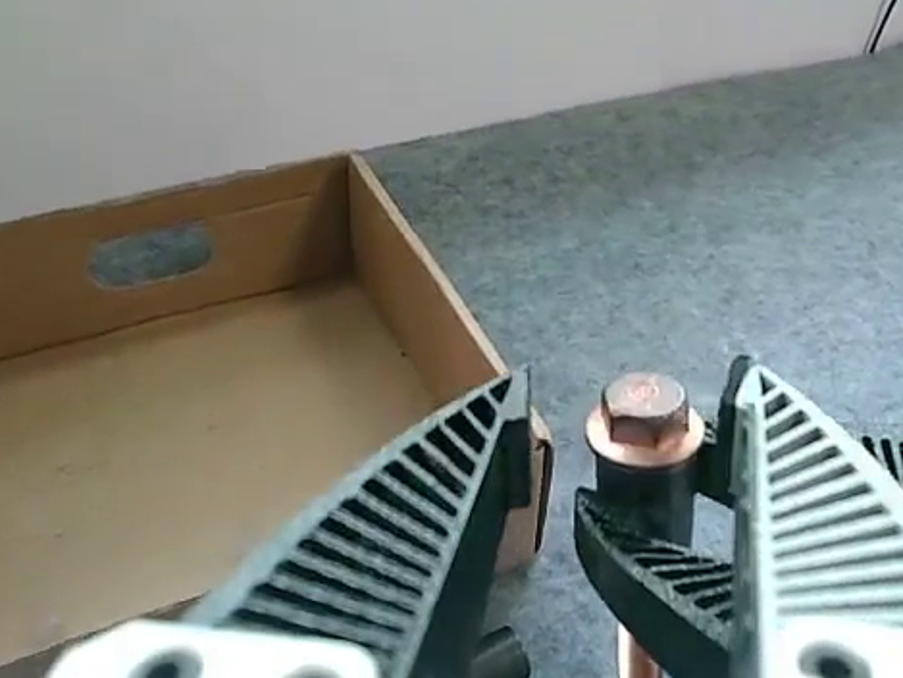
How far away does the bolt at (644, 405) sit from the point where this was shot in inches? Roughly is fine. Leave out the unit.
5
Compute the depth of the box at (185, 357) in camera coordinates. (in inches) Roughly is fine. Leave out the unit.
15
Would you say the bolt at (644, 405) is wider than 1.2 inches?
No.
